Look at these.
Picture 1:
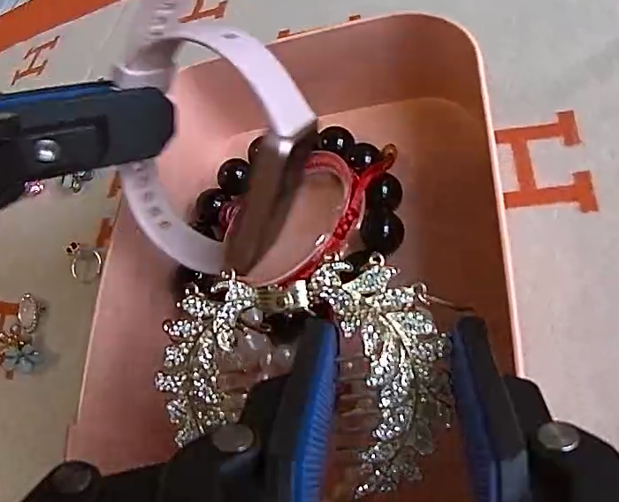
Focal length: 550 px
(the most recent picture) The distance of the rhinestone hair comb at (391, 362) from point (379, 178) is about 8.2 centimetres.
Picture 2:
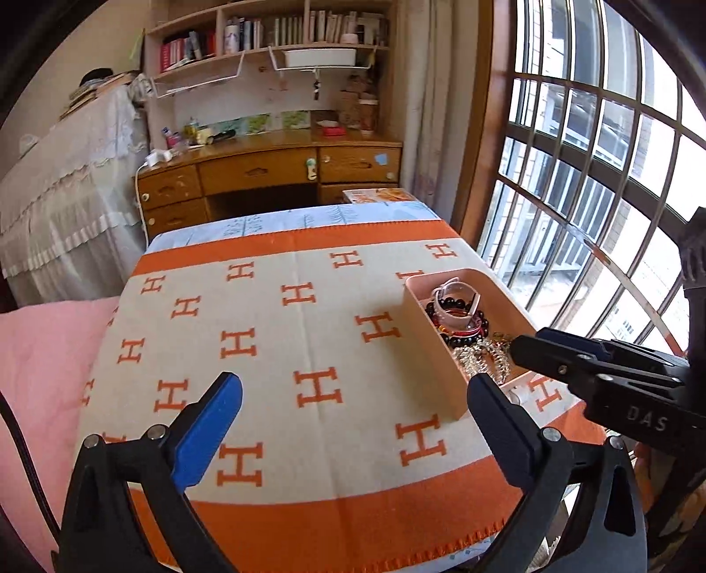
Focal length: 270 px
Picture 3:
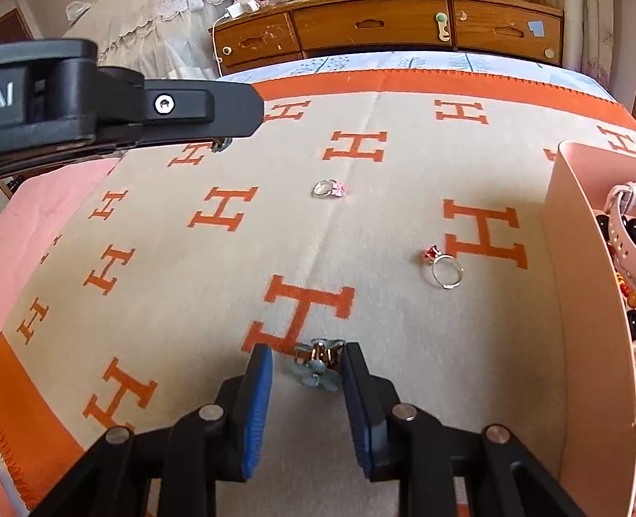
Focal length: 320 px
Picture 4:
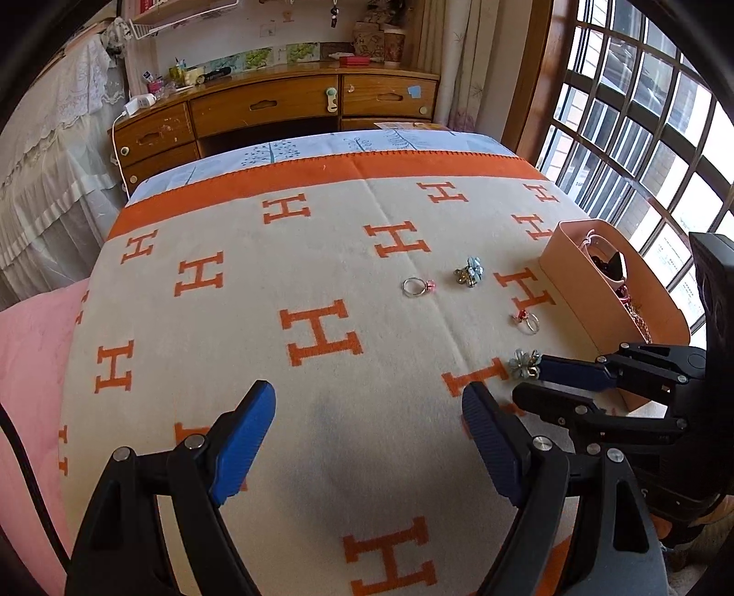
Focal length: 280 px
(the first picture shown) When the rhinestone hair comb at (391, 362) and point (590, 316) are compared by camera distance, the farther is point (590, 316).
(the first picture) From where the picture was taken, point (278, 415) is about 9.1 centimetres away.
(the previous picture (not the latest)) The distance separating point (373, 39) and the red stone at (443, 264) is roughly 92.8 centimetres.
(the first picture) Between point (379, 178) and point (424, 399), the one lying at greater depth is point (379, 178).
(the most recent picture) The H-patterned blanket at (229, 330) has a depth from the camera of 17.9 centimetres.
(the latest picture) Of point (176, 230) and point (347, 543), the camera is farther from point (176, 230).
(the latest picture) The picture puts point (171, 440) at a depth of 13.1 centimetres.
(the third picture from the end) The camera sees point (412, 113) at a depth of 85.0 centimetres.
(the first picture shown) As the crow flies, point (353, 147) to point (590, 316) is 10.2 centimetres.
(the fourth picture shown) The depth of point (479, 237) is 24.7 centimetres.
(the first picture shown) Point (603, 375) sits 14.0 centimetres from the camera.
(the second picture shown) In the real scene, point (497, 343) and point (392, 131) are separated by 107.8 centimetres, point to point.
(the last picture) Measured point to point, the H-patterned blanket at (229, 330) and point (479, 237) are 22.9 centimetres apart.
